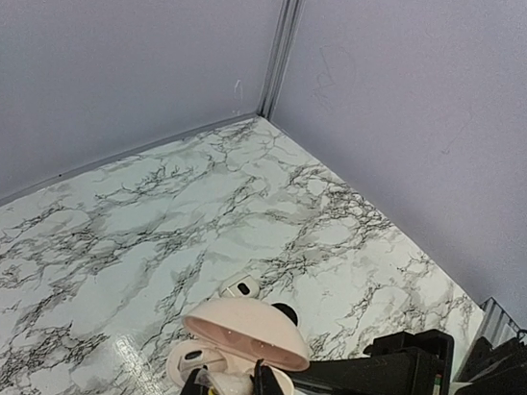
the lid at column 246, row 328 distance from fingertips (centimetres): 2.0
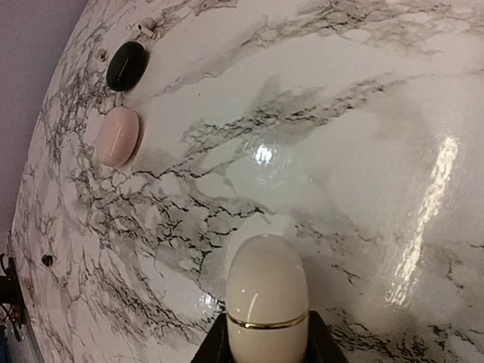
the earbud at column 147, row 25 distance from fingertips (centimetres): 27.3
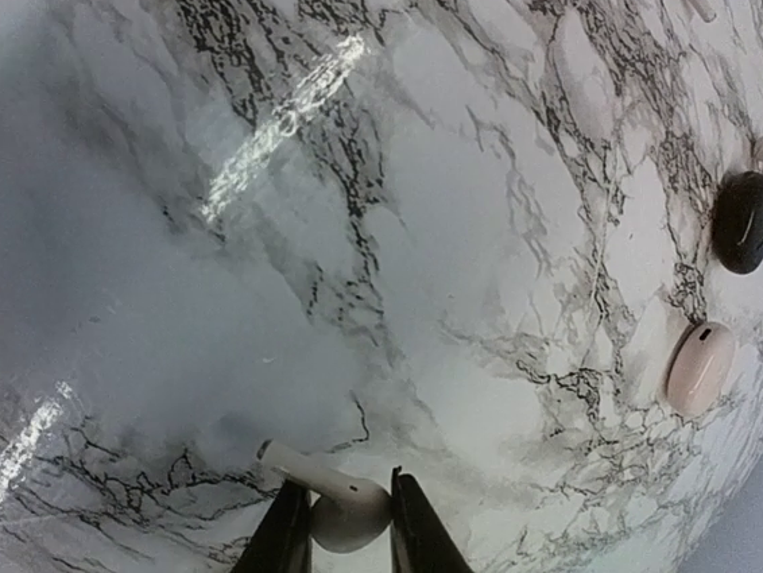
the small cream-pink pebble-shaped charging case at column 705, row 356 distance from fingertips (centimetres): 17.7
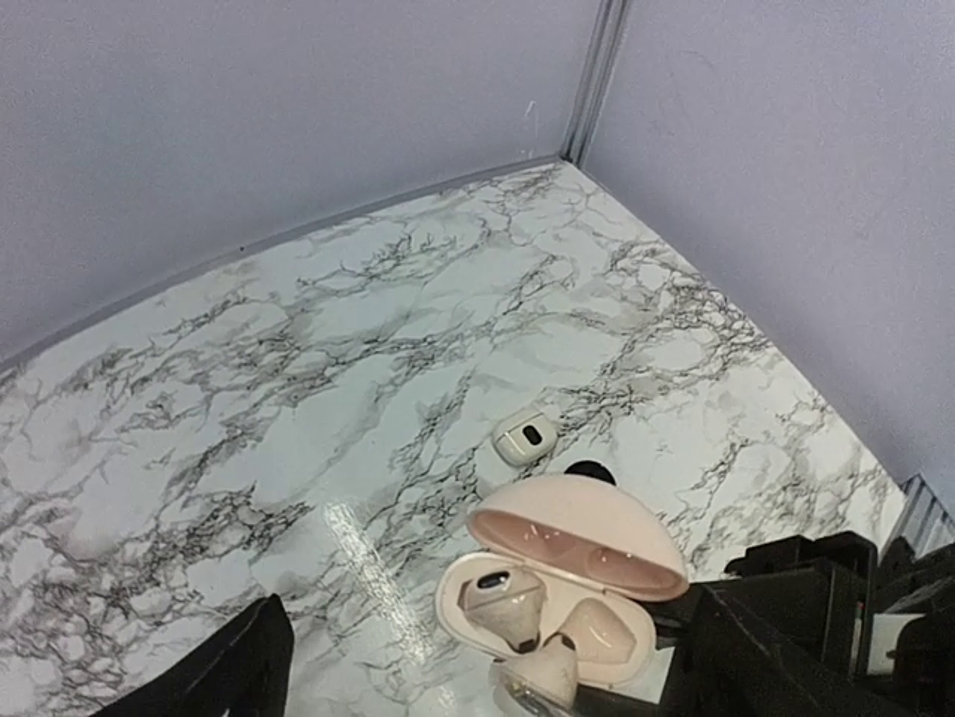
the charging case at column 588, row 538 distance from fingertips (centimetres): 2.8
